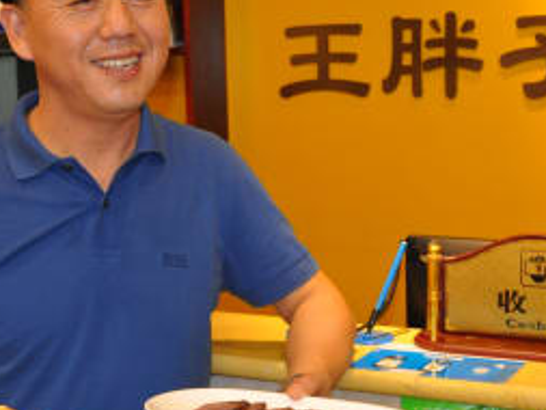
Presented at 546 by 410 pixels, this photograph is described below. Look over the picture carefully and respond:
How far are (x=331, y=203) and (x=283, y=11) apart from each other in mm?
745

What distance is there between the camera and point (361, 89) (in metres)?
3.56

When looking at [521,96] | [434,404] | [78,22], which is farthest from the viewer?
[521,96]

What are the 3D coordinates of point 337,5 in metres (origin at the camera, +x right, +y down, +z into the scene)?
(0.24, -0.73, 3.57)

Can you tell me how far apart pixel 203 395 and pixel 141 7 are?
59 cm

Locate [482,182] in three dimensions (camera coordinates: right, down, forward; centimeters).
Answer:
(74, -8, 341)

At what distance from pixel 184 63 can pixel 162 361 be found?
2319 millimetres

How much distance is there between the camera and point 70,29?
58.1 inches

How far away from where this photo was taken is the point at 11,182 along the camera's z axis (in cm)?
155

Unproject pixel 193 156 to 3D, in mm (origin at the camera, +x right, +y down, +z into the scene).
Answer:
(-131, -82, 1653)

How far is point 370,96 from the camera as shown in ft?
11.6

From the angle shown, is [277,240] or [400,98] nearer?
[277,240]

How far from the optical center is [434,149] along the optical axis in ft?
11.4

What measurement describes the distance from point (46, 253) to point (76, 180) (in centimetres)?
12

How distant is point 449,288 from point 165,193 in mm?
684

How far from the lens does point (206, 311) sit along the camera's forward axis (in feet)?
5.29

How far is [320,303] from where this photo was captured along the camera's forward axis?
1690 millimetres

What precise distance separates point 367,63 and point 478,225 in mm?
708

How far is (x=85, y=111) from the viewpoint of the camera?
1.54 m

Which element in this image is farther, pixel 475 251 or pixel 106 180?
pixel 475 251

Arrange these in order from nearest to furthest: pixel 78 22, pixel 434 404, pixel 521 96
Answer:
pixel 78 22
pixel 434 404
pixel 521 96

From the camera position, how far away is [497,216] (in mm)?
3392

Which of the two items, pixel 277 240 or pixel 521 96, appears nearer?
pixel 277 240
